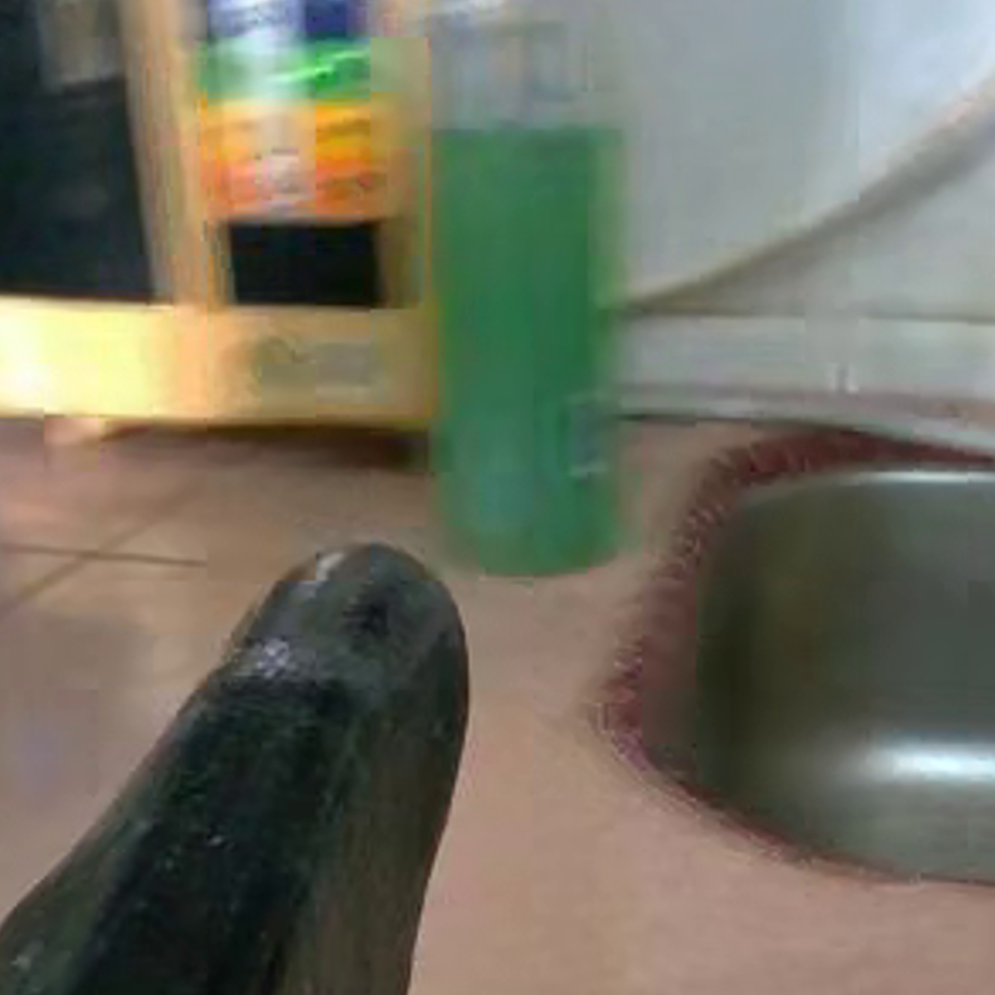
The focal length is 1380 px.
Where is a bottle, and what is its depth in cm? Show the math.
Location: (524, 151)
Endpoints: (432, 227), (612, 224)
Apparent size = √((612 − 432)² + (227 − 224)²) = 180 px
Actual size ≈ 5.1 cm
Distance from the camera = focal length × actual size / apparent size = 1380 × 5.1 / 180 = 39.1 cm
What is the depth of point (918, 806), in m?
0.567
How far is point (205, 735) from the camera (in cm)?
7.4
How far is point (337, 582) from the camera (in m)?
0.096
